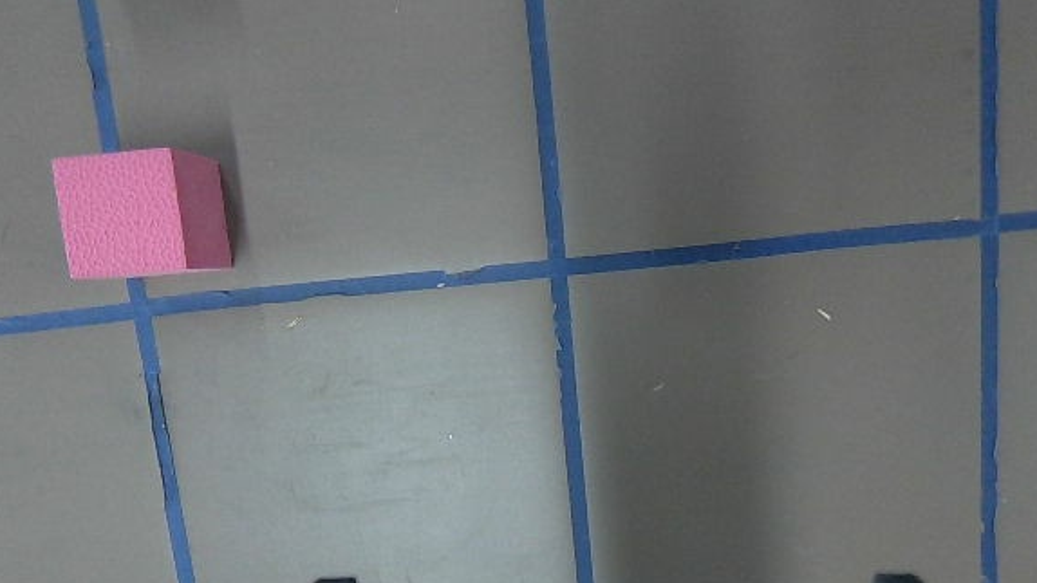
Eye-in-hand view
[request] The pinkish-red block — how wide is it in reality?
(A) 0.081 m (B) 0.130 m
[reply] (A)
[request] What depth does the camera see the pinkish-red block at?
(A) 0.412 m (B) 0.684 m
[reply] (A)
